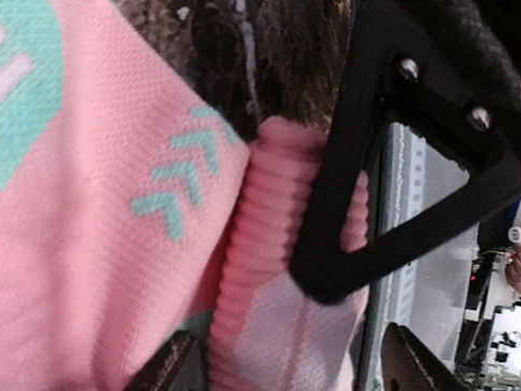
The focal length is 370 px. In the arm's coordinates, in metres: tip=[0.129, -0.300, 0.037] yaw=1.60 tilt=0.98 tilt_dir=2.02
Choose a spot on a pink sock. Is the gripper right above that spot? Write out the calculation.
Pink sock: at (279, 346)
Going straight down, the gripper lands at: (292, 347)
Gap right in the picture ≈ -0.007 m
Gap up in the picture ≈ 0.004 m
Picture right, in the arm's axes = (cos(yaw), sin(yaw)) = (cos(1.60), sin(1.60)) = (-0.029, 1.000)
Picture up, in the arm's axes = (-sin(yaw), cos(yaw)) = (-1.000, -0.029)
Move = gap right × picture right + gap up × picture up = -0.007 × (-0.029, 1.000) + 0.004 × (-1.000, -0.029) = (-0.004, -0.007) m
Goal = tip + move = (0.129, -0.300) + (-0.004, -0.007) = (0.125, -0.307) m
Length of the move = √((-0.004)² + (-0.007)²) = 0.008 m
Lined up (within 0.02 m)? 0.008 < 0.02, so yes
